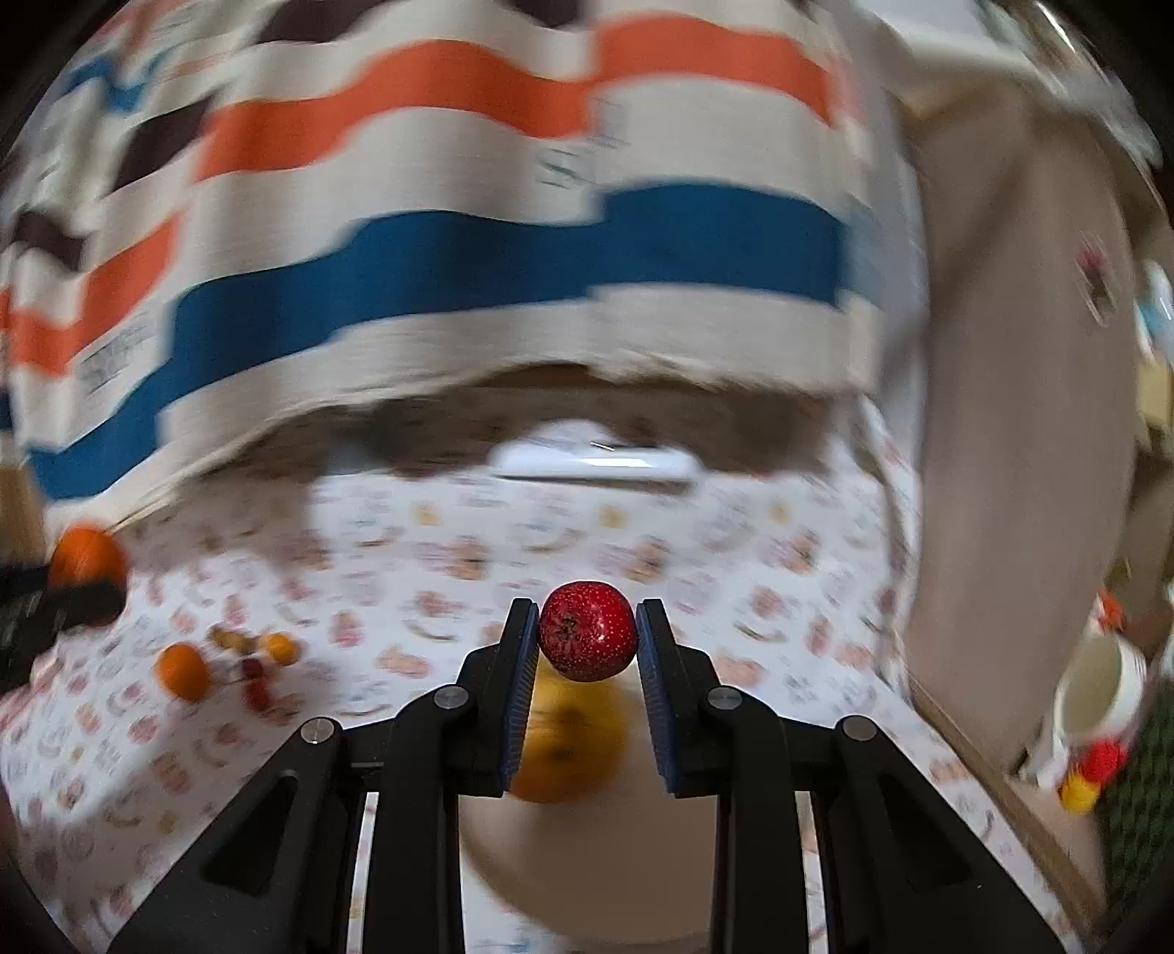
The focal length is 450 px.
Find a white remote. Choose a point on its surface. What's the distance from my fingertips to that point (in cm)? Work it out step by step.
Where the fingertips would meet: at (590, 618), depth ≈ 12.9 cm
White remote: at (595, 463), depth ≈ 29.6 cm
Forward = object depth - fingertip depth = 29.6 - 12.9 = 16.7 cm
Right of the fingertips ≈ 0.4 cm
Down from the fingertips ≈ -5.7 cm
Total distance = √(forward² + right² + down²) = √(16.7² + 0.4² + (-5.7)²) = 17.7 cm
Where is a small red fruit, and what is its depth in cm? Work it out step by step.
Position in the image: (588, 641)
Edge pixels: (588, 580), (588, 682)
Apparent span = 682 - 580 = 102 px
True span ≈ 2.7 cm
Distance from the camera = focal length × true span / apparent span = 450 × 2.7 / 102 = 11.9 cm
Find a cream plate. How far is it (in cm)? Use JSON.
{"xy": [588, 845], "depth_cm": 17.4}
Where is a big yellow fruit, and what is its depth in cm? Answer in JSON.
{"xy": [566, 742], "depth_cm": 17.8}
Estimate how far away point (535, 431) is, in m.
0.395
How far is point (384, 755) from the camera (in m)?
0.066
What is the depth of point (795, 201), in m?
0.197
